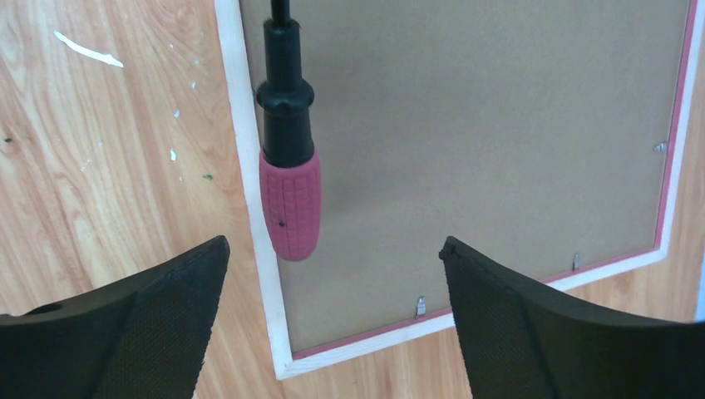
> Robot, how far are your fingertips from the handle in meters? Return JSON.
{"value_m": 0.041}
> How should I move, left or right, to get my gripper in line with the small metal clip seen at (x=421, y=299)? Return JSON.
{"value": "right"}
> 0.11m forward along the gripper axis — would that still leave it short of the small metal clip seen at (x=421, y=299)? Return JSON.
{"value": false}
